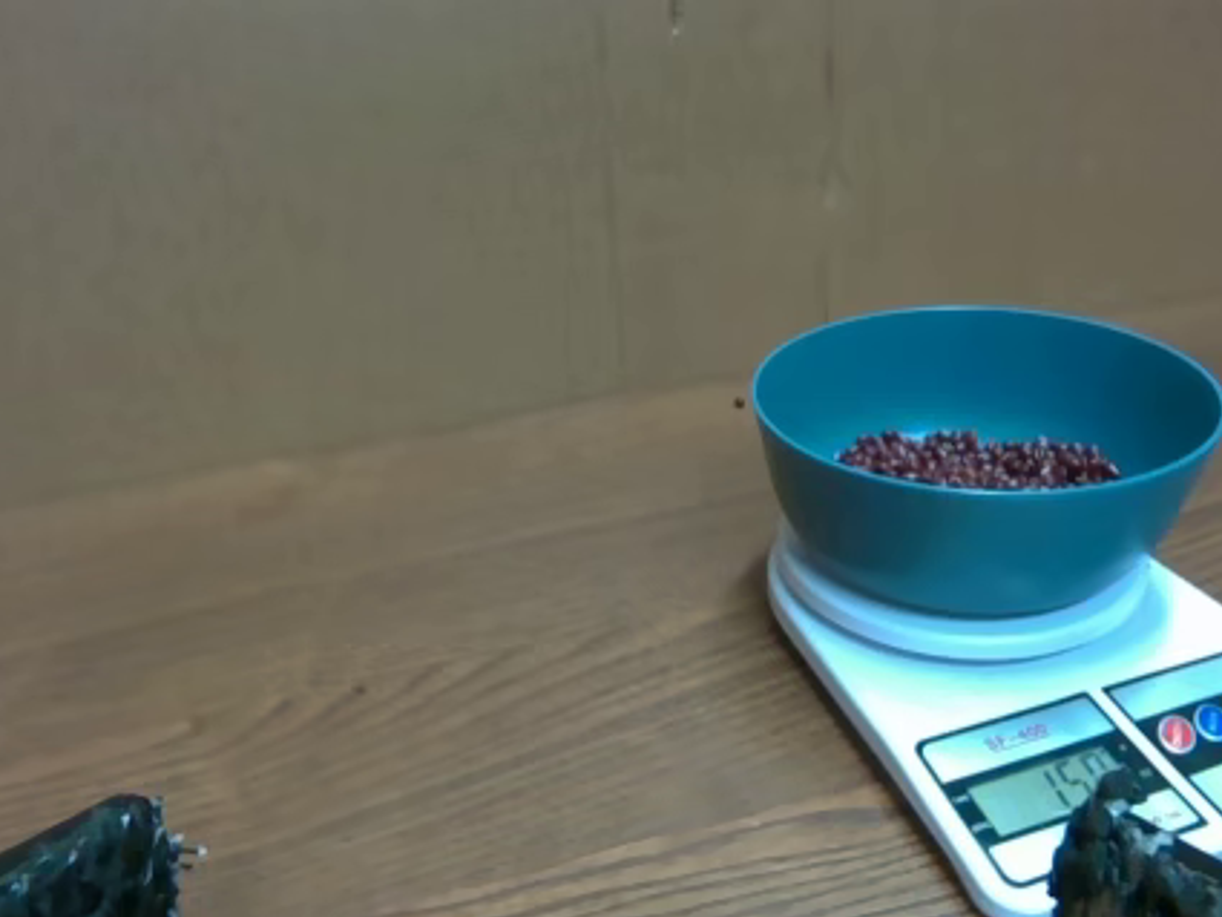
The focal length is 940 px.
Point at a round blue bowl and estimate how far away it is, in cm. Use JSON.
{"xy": [1002, 372], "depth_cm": 41.4}
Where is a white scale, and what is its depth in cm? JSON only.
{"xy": [1002, 705], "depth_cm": 31.4}
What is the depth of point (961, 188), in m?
0.629
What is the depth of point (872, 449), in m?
0.418
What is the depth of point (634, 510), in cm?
49.2
